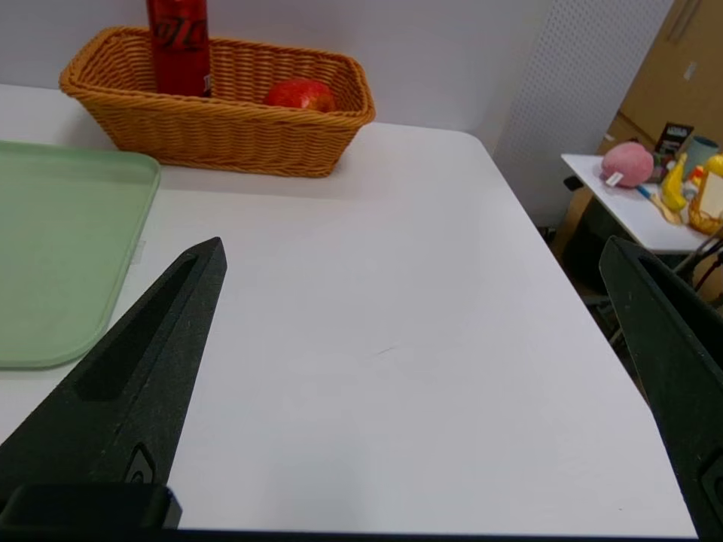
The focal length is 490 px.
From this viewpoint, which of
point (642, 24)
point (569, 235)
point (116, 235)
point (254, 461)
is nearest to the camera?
point (254, 461)

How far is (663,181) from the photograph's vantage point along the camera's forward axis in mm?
1100

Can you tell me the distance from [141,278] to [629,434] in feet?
1.272

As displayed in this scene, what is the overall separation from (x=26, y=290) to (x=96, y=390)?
1.129 feet

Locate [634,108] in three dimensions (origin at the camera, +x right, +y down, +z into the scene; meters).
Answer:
(1.477, -0.879, 2.608)

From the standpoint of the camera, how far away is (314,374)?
346 mm

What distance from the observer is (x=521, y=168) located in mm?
1550

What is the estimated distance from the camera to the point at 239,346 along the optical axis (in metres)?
0.354

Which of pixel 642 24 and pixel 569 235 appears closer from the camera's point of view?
pixel 642 24

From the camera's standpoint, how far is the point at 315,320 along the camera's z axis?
1.260 ft

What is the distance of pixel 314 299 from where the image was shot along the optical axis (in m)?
0.401

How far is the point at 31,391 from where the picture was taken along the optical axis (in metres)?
0.302

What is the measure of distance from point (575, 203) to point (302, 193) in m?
1.472

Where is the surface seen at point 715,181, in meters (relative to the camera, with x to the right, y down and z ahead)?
(0.764, -0.193, 1.033)

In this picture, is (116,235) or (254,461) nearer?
(254,461)

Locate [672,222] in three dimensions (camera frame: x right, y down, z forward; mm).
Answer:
(677, -106, 1048)

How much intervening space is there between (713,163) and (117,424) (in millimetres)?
1305

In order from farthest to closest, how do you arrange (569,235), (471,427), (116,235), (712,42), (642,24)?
1. (712,42)
2. (569,235)
3. (642,24)
4. (116,235)
5. (471,427)

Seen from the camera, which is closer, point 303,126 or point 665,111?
point 303,126

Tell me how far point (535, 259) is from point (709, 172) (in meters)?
0.848

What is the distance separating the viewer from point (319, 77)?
0.607 metres

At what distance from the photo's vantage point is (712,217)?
100.9cm

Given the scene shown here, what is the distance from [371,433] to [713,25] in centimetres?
267.7
